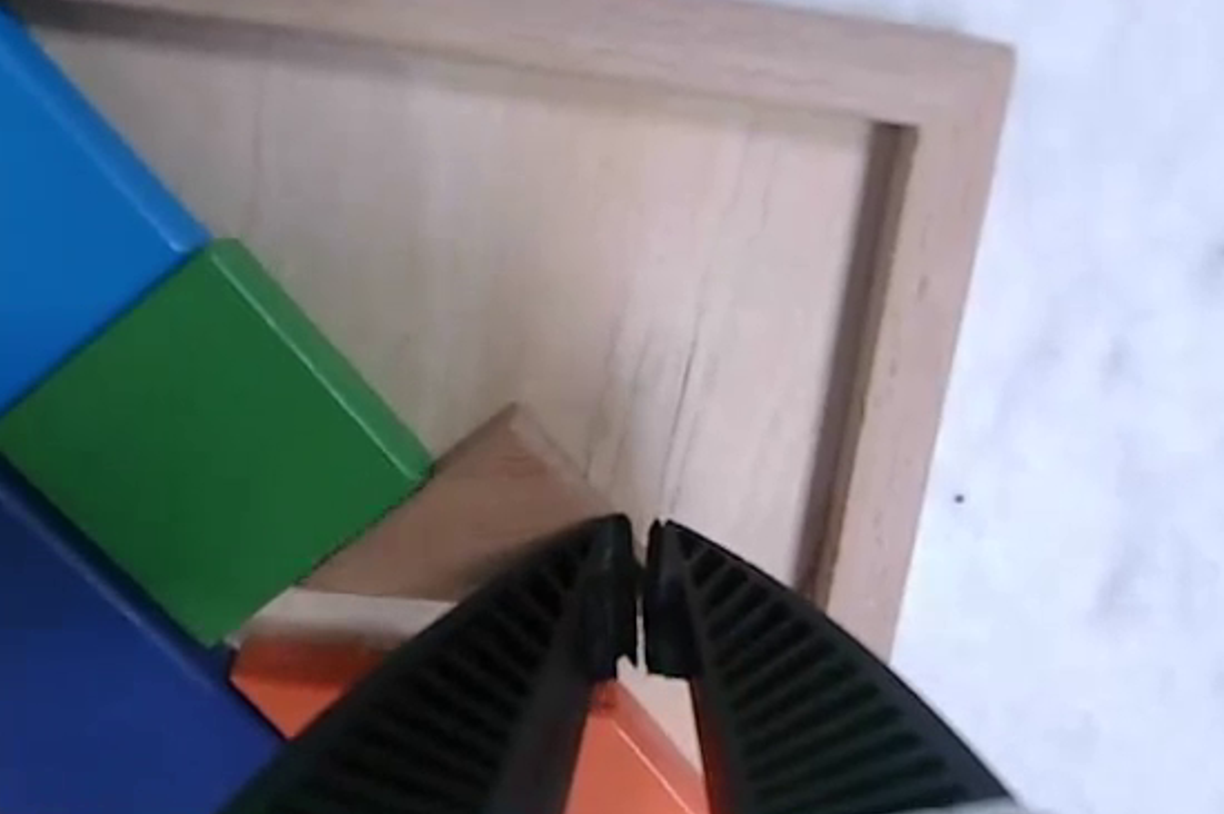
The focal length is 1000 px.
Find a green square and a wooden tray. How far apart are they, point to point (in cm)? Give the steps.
Green square: at (205, 439), depth ≈ 11.2 cm
Wooden tray: at (670, 221), depth ≈ 11.8 cm
Difference in the image plane ≈ 5.8 cm
Depth difference = 11.8 − 11.2 = 0.6 cm
Distance = √(difference in the image plane² + depth difference²) = √(5.8² + 0.6²) = 5.8 cm
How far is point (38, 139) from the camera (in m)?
0.104
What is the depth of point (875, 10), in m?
0.114
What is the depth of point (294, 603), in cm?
12.6
